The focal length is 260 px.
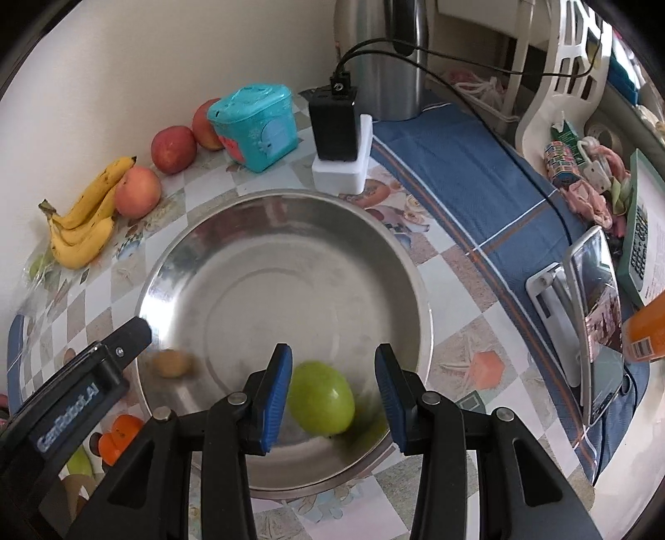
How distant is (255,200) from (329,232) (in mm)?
72

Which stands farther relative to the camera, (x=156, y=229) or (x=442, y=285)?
(x=156, y=229)

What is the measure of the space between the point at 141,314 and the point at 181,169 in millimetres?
235

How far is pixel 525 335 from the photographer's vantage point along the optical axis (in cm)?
16.4

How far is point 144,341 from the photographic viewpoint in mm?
116

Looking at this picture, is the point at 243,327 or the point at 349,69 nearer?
the point at 243,327

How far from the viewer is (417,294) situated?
156 millimetres

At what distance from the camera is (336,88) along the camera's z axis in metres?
0.156

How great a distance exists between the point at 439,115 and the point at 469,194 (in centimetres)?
17.6

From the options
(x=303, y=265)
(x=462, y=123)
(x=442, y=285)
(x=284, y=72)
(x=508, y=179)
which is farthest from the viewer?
(x=284, y=72)

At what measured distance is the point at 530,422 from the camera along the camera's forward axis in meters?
0.134

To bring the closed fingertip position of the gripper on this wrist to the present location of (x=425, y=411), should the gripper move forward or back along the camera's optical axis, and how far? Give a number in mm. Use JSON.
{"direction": "back", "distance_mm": 59}

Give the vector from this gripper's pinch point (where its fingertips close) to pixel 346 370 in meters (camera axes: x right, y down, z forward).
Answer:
(0.010, 0.023, 0.044)

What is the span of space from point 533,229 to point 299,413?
0.911 feet

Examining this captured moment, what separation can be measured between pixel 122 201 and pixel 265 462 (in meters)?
0.335

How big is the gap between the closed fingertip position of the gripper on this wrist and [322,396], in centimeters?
2.7

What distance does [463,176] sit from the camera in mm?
238

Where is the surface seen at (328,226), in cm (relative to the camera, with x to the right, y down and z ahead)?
(-0.3, -4.9, 20.6)

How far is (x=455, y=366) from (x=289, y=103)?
0.295 metres

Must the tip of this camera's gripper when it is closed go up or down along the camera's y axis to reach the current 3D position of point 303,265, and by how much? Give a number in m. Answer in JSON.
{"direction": "up", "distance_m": 0.054}

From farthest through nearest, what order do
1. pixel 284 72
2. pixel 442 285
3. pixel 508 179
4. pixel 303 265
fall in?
pixel 284 72 > pixel 508 179 > pixel 303 265 > pixel 442 285

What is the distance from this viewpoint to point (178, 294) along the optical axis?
20.5 centimetres

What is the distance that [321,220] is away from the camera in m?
0.207

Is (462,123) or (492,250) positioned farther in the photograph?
(462,123)

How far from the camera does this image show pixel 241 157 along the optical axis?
253 mm

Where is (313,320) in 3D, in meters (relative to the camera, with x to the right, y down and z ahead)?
(-0.013, 0.026, 0.191)

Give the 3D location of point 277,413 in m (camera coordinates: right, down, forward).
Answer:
(-0.019, 0.046, 0.082)
